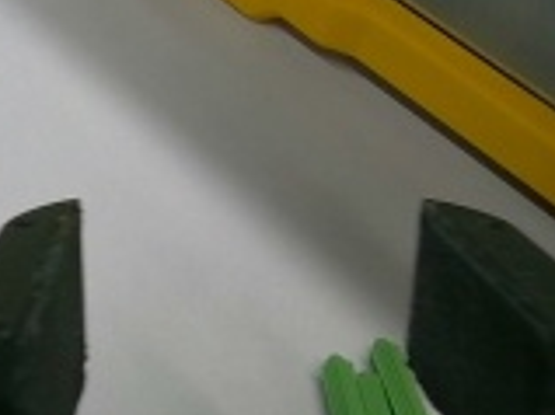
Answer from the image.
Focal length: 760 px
### Please verify whether the lens is less than 10 cm from the point at x=165, y=228.
no

### Tell me how far into the scene the point at x=514, y=263 sits, measured from the camera. Measure in cm.
8.9

### Can you tell if the point at x=232, y=193 is more than 8.4 cm away from the camera?
yes

### Estimate the distance between the camera and the point at x=521, y=399. Measure in cm.
8.1

### Tell me the distance between the camera and the point at x=465, y=15. Measure in cm.
19.6

### what is distance of the point at x=162, y=74 to the camera
Measure in cm.
20.5

### For this image, determine the depth of the point at x=518, y=155. Measure in cm.
19.4

### Please give distance of the point at x=521, y=399 from the point at x=162, y=74. Measure in cm.
14.7

